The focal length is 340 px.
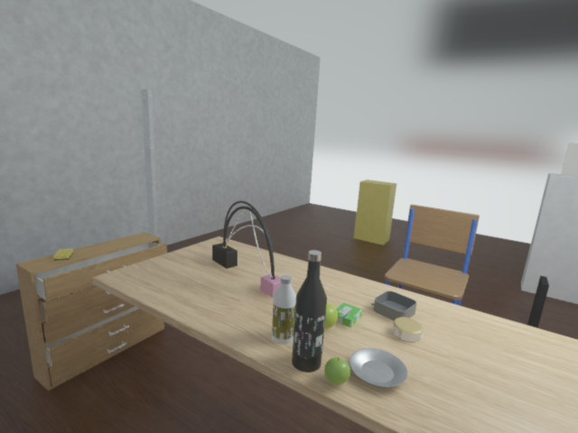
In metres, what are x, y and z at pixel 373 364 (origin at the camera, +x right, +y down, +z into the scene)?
(0.217, 0.382, 0.862)

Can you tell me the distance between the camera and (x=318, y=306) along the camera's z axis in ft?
2.575

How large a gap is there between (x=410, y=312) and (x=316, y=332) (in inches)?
17.43

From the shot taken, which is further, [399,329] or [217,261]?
[217,261]

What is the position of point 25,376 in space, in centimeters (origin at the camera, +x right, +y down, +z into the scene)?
(-134.8, 82.1, 171.8)

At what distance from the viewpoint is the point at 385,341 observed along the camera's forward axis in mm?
970

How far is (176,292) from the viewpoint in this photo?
118.1 centimetres

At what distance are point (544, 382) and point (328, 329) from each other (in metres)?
0.552

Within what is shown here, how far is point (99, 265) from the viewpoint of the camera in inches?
65.13

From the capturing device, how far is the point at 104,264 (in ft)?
5.489

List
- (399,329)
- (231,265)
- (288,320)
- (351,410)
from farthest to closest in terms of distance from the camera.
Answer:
1. (231,265)
2. (399,329)
3. (288,320)
4. (351,410)

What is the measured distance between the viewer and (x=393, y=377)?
821 millimetres

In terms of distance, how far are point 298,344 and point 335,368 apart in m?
0.103

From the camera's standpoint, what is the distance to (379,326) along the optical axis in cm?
104.6

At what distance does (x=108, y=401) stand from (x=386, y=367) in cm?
141.8

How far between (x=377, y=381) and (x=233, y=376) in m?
1.208

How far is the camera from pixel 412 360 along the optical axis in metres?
0.894

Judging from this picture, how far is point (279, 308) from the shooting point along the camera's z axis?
0.906m

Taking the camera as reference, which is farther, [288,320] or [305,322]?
[288,320]

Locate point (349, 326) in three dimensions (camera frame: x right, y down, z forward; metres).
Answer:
(0.184, 0.337, 1.029)

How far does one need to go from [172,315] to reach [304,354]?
0.459 meters

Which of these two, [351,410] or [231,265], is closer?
[351,410]

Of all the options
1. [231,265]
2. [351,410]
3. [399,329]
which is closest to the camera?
[351,410]
